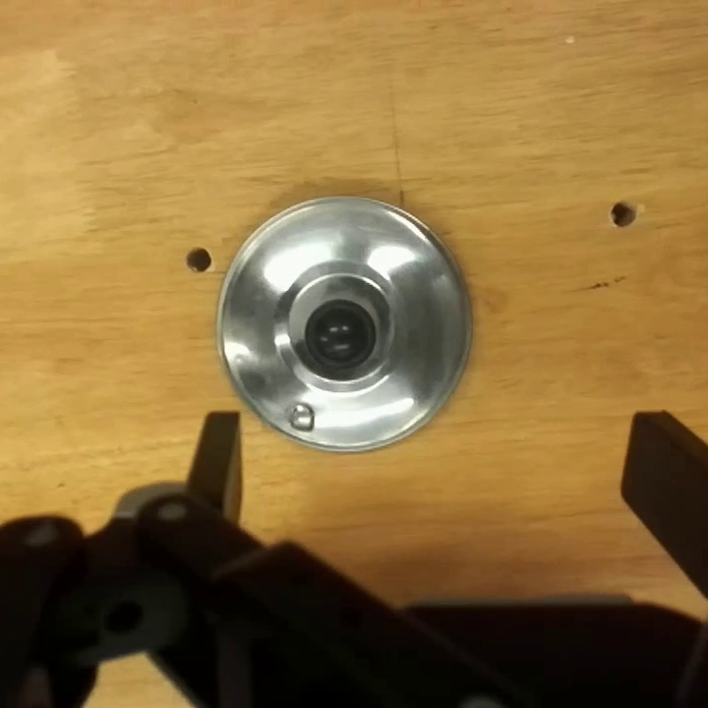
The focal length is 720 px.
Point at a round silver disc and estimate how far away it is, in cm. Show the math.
Location: (344, 298)
Edge pixels: (254, 233), (434, 412)
Span in the image = sqrt((434 - 254)**2 + (412 - 233)**2) = 254 px
Real span ~ 9.5 cm
Distance from the camera = focal length * real span / span in the image = 720 * 9.5 / 254 = 26.9 cm
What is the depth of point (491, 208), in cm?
26.8
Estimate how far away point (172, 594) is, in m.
0.11
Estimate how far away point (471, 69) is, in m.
0.26
